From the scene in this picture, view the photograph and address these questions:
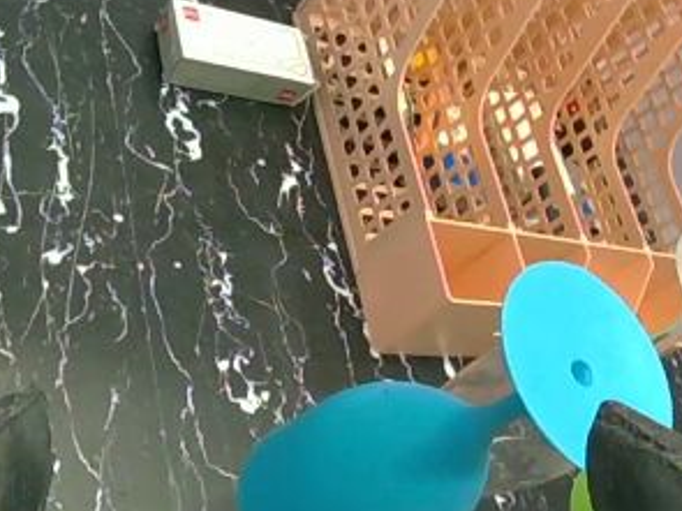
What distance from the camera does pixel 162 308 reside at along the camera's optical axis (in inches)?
22.50

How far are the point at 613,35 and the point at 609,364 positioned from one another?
0.581 metres

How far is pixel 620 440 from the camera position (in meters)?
0.130

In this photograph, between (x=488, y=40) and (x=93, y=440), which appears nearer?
(x=93, y=440)

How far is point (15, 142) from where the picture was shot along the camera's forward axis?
0.570 metres

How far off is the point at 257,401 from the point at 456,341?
164 mm

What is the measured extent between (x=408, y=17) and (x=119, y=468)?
377mm

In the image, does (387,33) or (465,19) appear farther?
(465,19)

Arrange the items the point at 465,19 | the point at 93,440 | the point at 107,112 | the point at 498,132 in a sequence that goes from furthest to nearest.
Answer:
the point at 498,132
the point at 465,19
the point at 107,112
the point at 93,440

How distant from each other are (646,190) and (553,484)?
314mm

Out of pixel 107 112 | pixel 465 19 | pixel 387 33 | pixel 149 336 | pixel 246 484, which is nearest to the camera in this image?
pixel 246 484

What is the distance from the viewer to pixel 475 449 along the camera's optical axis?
323 mm

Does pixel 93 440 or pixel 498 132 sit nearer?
pixel 93 440

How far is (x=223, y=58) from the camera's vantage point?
0.665m

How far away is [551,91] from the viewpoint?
2.485ft

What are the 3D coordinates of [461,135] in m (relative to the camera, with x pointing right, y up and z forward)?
(0.097, 0.096, 0.739)

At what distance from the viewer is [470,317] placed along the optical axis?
0.631m

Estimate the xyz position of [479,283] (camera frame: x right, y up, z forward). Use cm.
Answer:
(10.4, -2.1, 68.2)

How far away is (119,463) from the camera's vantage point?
506mm

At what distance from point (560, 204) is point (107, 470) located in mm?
421

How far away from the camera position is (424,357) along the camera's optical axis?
0.680m

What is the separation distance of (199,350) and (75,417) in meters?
0.096

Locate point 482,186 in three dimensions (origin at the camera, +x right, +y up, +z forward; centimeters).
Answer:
(11.0, 5.4, 71.5)
